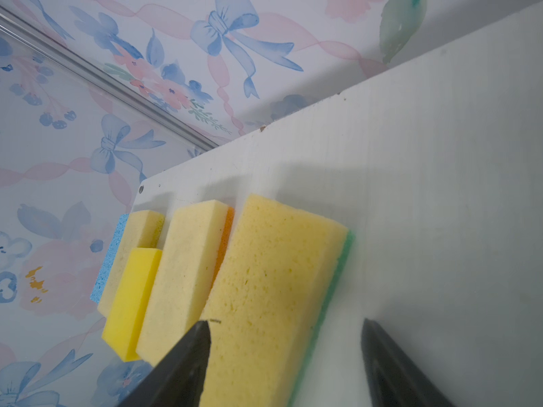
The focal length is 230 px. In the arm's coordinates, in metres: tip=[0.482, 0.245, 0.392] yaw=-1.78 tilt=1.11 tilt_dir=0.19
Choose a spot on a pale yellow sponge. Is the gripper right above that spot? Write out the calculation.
Pale yellow sponge: pixel (267, 294)
Spot straight below the gripper: (301, 333)
Offset right in the picture ≈ -0.016 m
Offset up in the picture ≈ 0.017 m
Picture right, in the arm's axes = (cos(yaw), sin(yaw)) = (cos(-1.78), sin(-1.78)) = (-0.208, -0.978)
Picture up, in the arm's axes = (-sin(yaw), cos(yaw)) = (0.978, -0.208)
Move = offset right × picture right + offset up × picture up = -0.016 × (-0.208, -0.978) + 0.017 × (0.978, -0.208) = (0.020, 0.012) m
Target = tip + move = (0.482, 0.245) + (0.020, 0.012) = (0.502, 0.257) m
Distance to move = √(0.020² + 0.012²) = 0.023 m
Lined up (within 0.02 m)? 0.023 ≥ 0.02, so no
